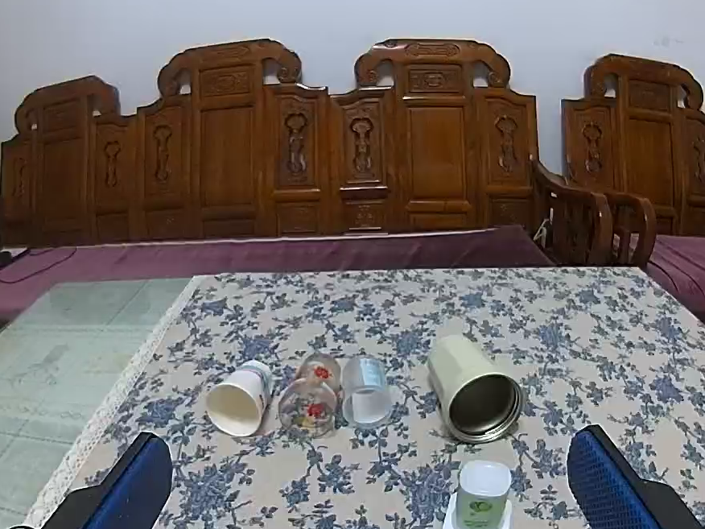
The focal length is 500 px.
1. Edge to edge, how wide is the white paper cup located at (240, 399)?
6.5 cm
2. What's the distance to the white paper cup located at (240, 399) from the camera position?
54.9 cm
